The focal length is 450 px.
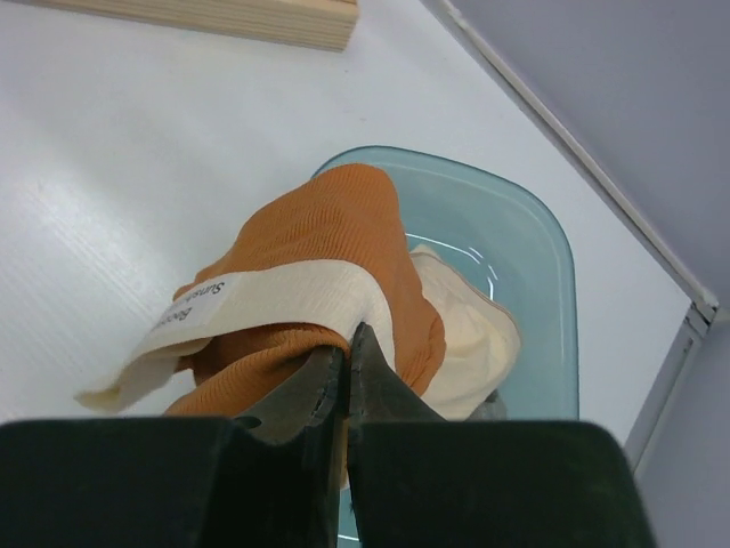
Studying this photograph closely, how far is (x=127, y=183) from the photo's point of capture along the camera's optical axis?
0.38 m

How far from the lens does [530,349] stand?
41.6cm

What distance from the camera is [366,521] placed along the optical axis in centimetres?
3.1

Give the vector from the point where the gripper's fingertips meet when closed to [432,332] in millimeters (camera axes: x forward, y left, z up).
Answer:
(68, -37, -7)

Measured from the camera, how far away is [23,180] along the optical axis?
35.1 cm

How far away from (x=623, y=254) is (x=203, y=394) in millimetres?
582

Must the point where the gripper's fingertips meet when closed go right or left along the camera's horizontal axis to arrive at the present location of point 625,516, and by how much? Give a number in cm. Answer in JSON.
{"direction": "right", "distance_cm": 2.3}

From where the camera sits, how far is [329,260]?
0.526ft

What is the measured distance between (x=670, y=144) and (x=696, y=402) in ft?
1.05

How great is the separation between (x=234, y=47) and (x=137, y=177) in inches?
6.80

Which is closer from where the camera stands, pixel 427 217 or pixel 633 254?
pixel 427 217

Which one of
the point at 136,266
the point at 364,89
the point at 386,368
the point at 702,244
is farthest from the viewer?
the point at 702,244

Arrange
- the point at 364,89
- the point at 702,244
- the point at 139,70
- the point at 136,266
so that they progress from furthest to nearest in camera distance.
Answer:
the point at 702,244, the point at 364,89, the point at 139,70, the point at 136,266

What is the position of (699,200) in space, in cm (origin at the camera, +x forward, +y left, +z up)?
(55.3, -41.2, 9.5)

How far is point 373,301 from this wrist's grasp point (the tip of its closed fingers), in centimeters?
1.4

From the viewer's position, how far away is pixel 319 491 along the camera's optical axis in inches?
2.82

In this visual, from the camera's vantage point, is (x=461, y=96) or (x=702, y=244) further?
(x=702, y=244)

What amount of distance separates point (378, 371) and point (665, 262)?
648mm

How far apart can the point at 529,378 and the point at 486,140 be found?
0.940 feet

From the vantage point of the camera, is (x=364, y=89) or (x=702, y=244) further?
(x=702, y=244)

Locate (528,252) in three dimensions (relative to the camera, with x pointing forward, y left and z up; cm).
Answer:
(42.7, -15.3, 2.3)

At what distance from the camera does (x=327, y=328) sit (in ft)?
0.45

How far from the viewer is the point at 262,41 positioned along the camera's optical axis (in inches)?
18.28

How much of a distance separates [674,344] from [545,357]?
0.964 feet

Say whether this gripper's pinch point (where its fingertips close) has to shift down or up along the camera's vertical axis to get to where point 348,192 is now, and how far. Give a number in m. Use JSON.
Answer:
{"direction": "up", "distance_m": 0.056}

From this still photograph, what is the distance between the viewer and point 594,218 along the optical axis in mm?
571

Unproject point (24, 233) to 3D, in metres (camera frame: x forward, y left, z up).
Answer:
(0.341, 0.263, 0.034)
